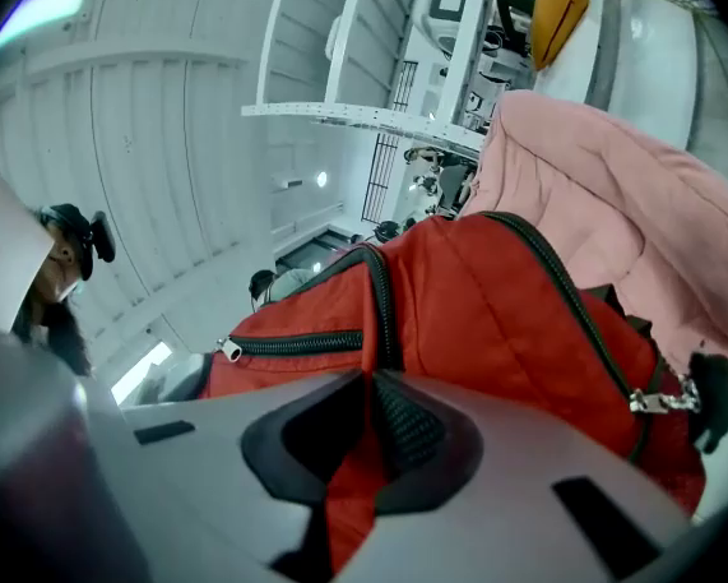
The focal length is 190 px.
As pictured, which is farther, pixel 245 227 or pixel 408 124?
pixel 245 227

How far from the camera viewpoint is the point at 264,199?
186.9cm

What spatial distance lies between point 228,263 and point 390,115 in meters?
2.220

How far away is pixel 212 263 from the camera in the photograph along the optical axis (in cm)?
175.6

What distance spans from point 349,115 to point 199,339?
2766 mm

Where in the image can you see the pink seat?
[617, 212]

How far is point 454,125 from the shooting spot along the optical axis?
0.423 meters

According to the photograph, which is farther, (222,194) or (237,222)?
(237,222)

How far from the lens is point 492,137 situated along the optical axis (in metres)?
0.384

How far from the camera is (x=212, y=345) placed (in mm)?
2221

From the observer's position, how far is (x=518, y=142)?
0.344 metres

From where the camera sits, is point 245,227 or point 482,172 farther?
point 245,227

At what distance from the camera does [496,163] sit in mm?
410

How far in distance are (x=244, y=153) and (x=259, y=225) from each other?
80.9cm

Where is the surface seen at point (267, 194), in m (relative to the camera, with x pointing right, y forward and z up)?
(-1.081, 1.855, 1.058)

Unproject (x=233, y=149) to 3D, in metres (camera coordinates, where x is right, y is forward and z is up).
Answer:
(-1.202, 1.304, 1.269)

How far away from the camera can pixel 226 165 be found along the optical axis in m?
1.346

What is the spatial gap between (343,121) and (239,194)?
1.302 m

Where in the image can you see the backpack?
(502, 327)
